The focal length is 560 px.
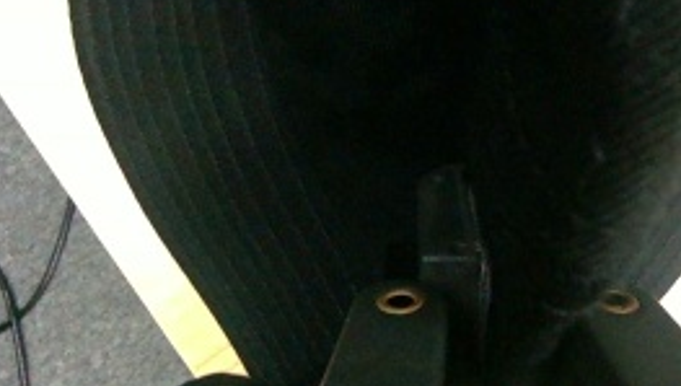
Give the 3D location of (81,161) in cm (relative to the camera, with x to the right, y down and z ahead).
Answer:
(-13.3, -1.6, 31.6)

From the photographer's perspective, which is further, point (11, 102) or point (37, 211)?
point (37, 211)

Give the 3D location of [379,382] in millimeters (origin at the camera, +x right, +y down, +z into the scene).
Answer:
(4, 21, 62)

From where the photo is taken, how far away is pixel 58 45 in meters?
0.32

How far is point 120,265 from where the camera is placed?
12.13 inches

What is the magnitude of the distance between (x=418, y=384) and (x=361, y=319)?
1.4cm

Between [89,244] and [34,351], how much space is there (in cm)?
18.3

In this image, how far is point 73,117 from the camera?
31.8 centimetres

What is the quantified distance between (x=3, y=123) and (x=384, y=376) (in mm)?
1078

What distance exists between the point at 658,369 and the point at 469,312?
0.093 ft

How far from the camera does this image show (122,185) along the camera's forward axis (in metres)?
0.31

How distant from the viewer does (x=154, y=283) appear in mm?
305

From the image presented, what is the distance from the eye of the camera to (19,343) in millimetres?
954

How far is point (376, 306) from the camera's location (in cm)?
7.6

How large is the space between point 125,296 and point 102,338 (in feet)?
0.24

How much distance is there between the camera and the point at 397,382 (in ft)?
0.20

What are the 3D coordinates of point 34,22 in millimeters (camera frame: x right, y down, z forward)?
(-160, -91, 325)

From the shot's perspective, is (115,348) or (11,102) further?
(115,348)

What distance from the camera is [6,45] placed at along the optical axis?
326 millimetres

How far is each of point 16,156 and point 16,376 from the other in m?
0.35
